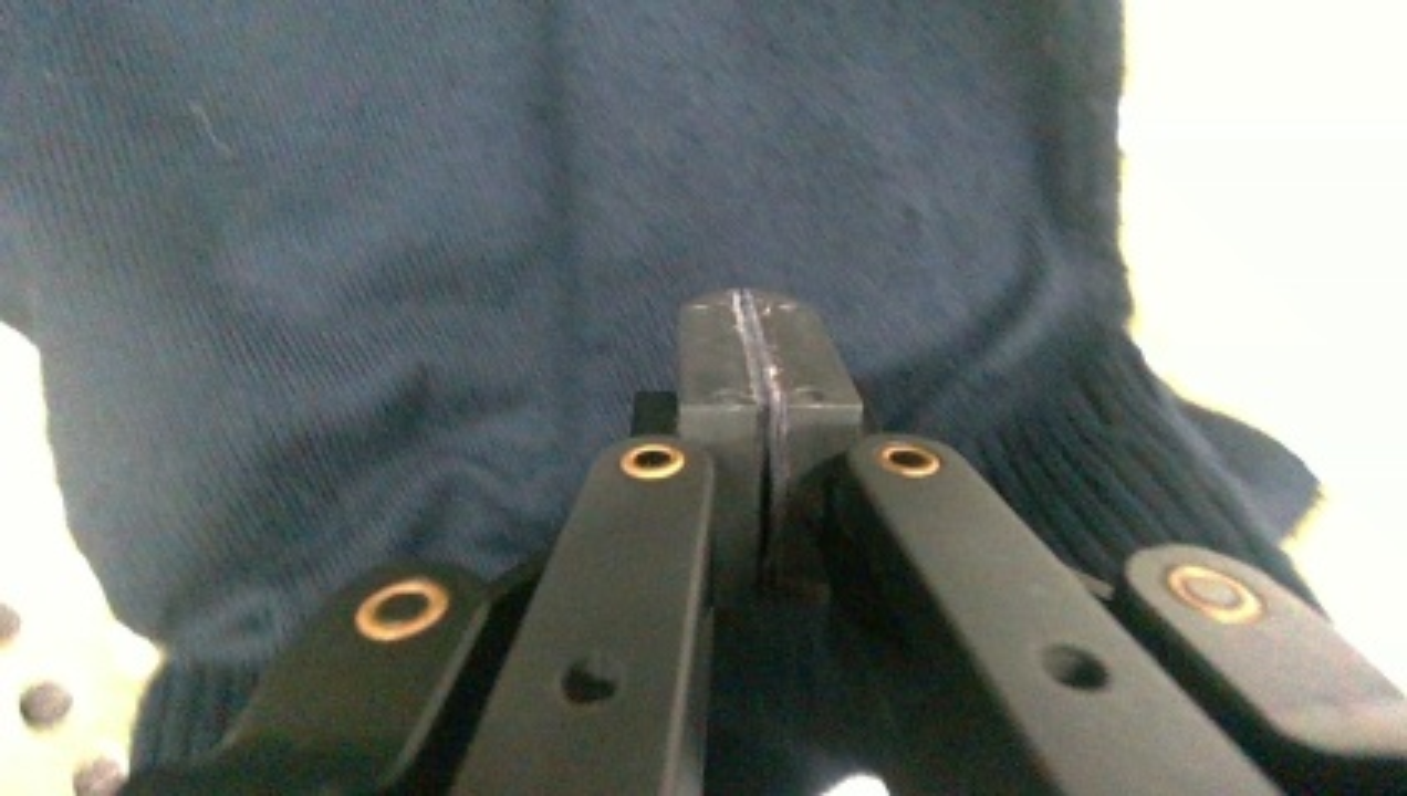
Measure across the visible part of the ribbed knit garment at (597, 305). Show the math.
Real size ~ 20.1 cm
Edge pixels: (47, 388), (1116, 227)
Apparent size = sqrt((1116 - 47)**2 + (388 - 227)**2) = 1081 px
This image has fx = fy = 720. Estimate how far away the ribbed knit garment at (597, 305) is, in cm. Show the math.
Depth = focal length * real size / apparent size = 720 * 20.1 / 1081 = 13.4 cm
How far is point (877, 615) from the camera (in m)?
0.075
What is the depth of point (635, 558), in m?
0.066
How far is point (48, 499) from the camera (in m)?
0.128
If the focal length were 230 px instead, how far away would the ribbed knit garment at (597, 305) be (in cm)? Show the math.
Depth = focal length * real size / apparent size = 230 * 20.1 / 1081 = 4.3 cm
